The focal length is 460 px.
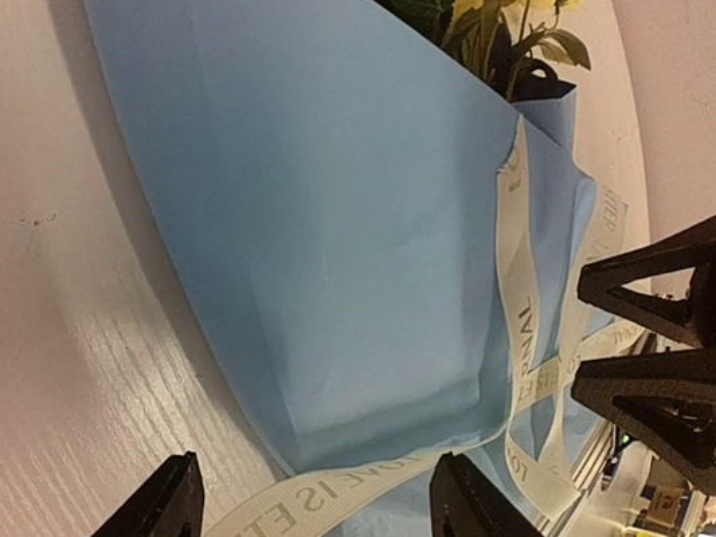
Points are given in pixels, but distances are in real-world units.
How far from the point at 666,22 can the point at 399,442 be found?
67.7cm

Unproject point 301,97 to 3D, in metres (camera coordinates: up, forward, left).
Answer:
(0.039, 0.098, 0.012)

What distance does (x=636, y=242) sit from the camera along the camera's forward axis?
0.543 metres

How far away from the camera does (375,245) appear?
0.409 feet

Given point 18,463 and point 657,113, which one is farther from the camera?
point 657,113

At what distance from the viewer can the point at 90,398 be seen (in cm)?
12.5

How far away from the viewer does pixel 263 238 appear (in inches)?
4.29

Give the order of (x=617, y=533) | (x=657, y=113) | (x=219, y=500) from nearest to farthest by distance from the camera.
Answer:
(x=219, y=500) → (x=657, y=113) → (x=617, y=533)

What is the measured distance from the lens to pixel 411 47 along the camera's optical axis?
10.7cm

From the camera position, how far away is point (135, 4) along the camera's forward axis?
3.29 inches

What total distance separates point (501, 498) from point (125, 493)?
0.417 ft

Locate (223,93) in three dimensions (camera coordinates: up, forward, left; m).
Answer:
(0.039, 0.093, 0.029)

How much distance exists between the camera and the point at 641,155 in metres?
0.567

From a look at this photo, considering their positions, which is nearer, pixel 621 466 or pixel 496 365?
pixel 496 365

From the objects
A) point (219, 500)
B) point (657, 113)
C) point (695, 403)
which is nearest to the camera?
point (695, 403)

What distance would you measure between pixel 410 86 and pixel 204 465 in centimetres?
14.6

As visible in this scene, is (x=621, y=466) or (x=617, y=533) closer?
(x=621, y=466)

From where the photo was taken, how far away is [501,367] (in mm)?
188

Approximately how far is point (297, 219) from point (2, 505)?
0.441ft

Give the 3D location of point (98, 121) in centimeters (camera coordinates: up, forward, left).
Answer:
(4.6, 12.2, 8.1)

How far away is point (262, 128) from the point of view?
9.8 cm

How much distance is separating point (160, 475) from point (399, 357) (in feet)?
0.287

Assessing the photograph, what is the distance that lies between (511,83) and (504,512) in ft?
0.717
